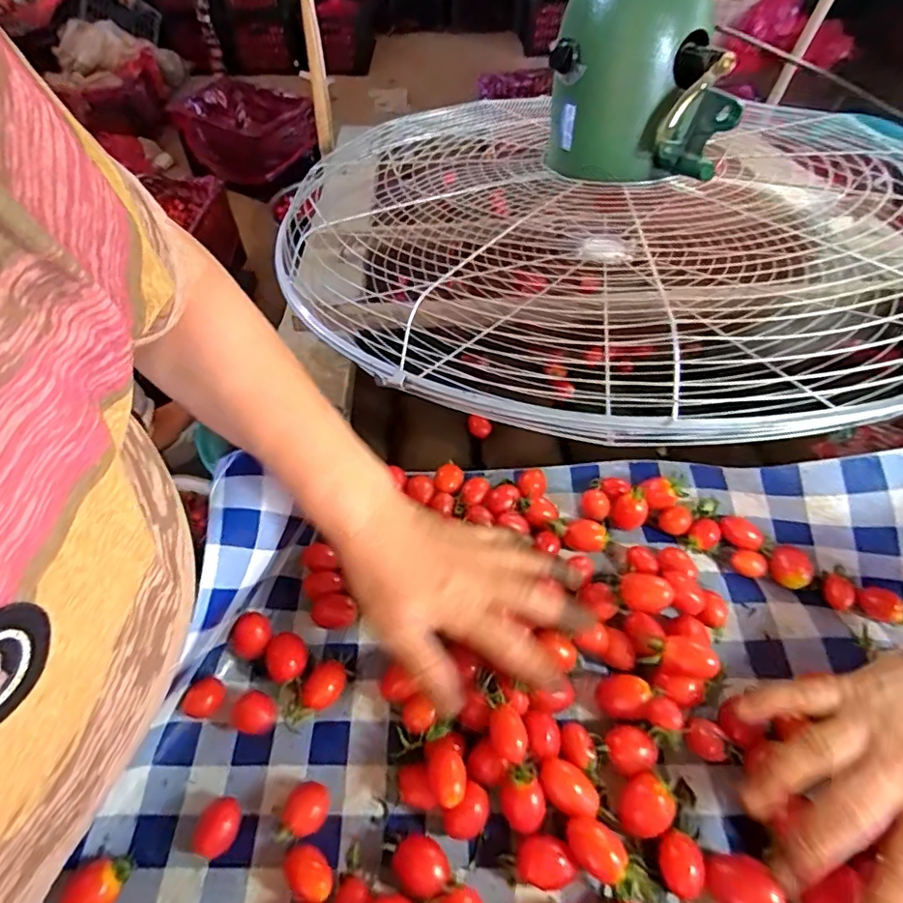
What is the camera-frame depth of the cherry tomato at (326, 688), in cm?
37.2
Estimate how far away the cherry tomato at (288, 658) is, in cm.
38.4
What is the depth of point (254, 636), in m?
0.379
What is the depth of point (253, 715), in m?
0.353
